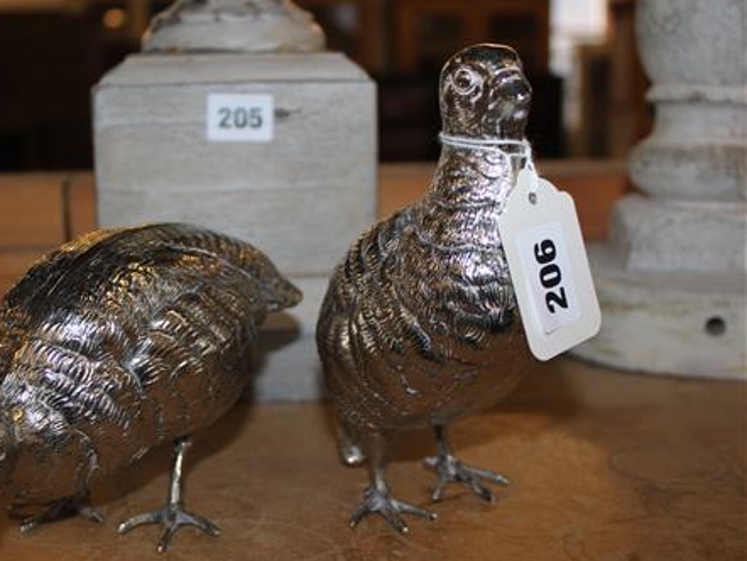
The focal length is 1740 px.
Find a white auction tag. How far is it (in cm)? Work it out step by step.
Position in the image: (548, 266)
Edge pixels: (528, 168), (565, 350)
Apparent span = √((565 - 528)² + (350 - 168)²) = 186 px
Actual span ≈ 5.9 cm
Depth = focal length · actual span / apparent span = 1740 · 5.9 / 186 = 55.2 cm
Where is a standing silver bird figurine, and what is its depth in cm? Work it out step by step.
Position in the image: (433, 291)
Edge pixels: (355, 524), (497, 48)
Apparent span = √((497 - 355)² + (524 - 48)²) = 497 px
Actual span ≈ 15.9 cm
Depth = focal length · actual span / apparent span = 1740 · 15.9 / 497 = 55.7 cm
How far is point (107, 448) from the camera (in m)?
0.55
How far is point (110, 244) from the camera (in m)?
0.57
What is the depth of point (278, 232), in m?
0.74
